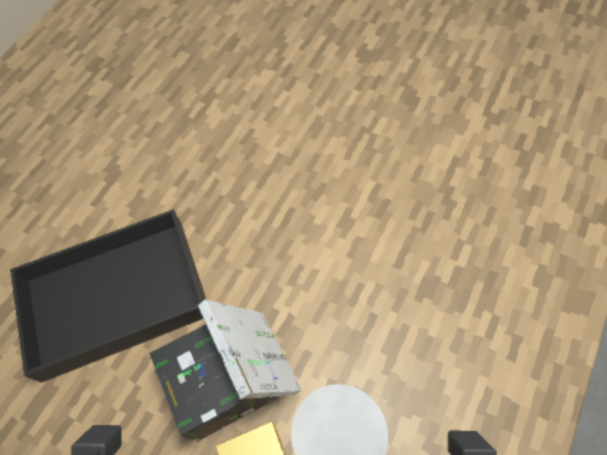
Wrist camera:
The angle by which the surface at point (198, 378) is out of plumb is 90°.
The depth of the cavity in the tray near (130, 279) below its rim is 3 centimetres.
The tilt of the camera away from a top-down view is 28°.
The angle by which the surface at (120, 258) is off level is 0°.
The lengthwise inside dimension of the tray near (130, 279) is 18 centimetres.
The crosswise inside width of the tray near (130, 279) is 12 centimetres.
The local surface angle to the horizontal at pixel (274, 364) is 66°.
